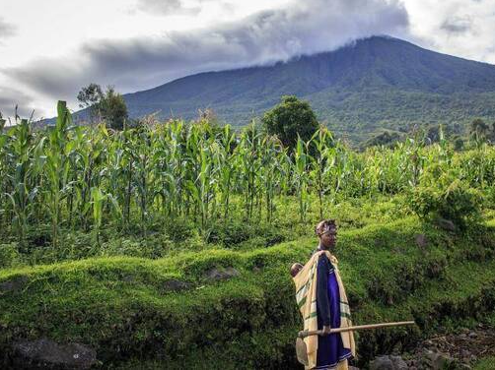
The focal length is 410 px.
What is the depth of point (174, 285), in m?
4.465
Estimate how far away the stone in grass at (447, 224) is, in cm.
757.8
